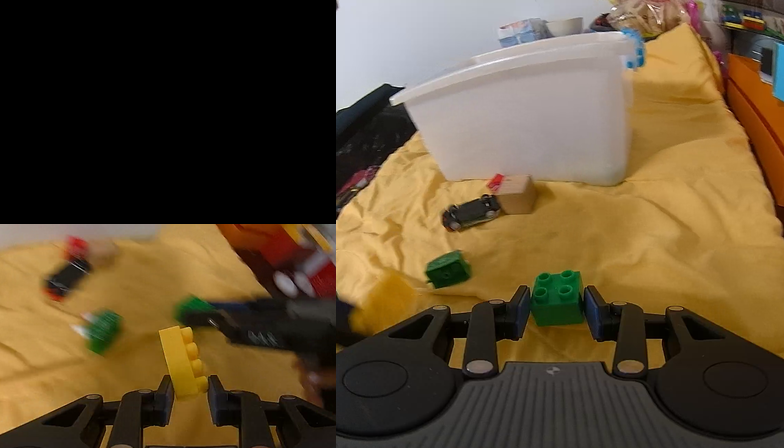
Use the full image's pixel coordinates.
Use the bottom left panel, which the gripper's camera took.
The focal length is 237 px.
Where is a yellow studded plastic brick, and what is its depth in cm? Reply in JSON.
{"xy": [182, 362], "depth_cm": 14.3}
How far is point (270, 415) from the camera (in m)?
0.09
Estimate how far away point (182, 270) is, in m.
0.32
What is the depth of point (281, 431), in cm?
8.6
